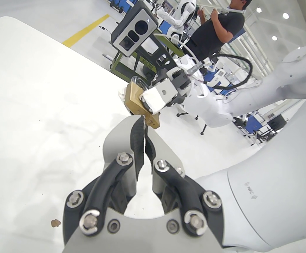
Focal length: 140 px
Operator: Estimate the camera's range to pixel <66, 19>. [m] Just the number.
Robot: 2.106
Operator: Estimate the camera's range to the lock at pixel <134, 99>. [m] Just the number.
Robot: 0.128
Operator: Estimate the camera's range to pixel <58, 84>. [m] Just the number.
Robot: 0.377
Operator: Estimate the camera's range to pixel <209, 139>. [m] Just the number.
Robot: 3.079
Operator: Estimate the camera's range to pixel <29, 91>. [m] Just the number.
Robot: 0.307
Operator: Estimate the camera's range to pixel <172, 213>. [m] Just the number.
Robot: 0.065
